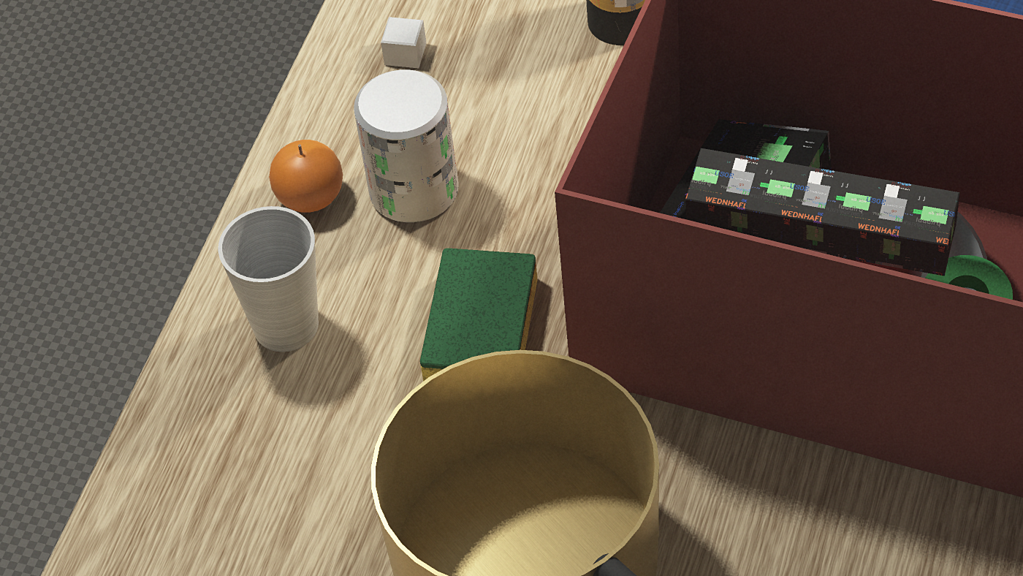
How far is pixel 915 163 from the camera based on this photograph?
188.6 cm

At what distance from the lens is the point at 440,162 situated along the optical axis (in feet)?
6.201

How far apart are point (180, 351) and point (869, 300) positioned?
565 millimetres

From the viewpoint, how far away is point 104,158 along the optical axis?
3.106m

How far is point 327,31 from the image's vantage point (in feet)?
6.808

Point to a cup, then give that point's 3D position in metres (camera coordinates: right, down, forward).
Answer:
[269,256], at (-0.188, -0.025, 1.853)

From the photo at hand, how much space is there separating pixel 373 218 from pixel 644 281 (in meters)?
0.324

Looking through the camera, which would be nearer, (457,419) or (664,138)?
(457,419)

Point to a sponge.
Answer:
(478, 306)

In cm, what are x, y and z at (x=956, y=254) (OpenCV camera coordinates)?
(34.5, -2.6, 184.1)

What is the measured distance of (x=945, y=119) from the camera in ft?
6.017

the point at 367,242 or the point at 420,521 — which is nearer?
the point at 420,521

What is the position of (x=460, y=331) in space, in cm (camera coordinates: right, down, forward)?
(-3.9, 3.3, 182.5)

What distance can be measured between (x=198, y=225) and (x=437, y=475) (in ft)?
4.313

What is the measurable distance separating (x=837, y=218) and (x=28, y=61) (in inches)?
69.59

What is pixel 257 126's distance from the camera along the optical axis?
10.244ft

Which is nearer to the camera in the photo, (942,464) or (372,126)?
(942,464)

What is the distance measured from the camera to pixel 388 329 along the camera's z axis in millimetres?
1870

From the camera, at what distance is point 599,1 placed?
2.006m
